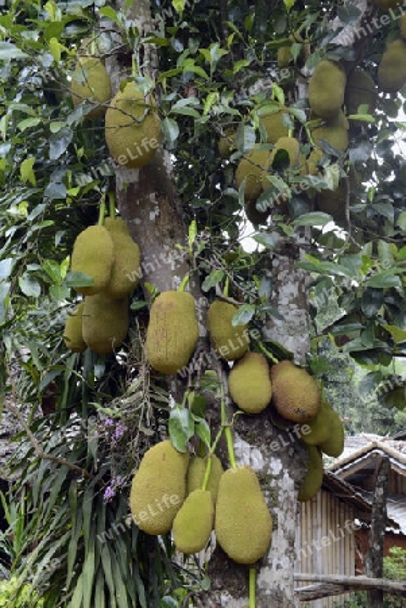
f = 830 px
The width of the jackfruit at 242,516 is nineteen centimetres.
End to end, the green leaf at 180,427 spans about sixteen centimetres.
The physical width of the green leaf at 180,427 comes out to nine centimetres.
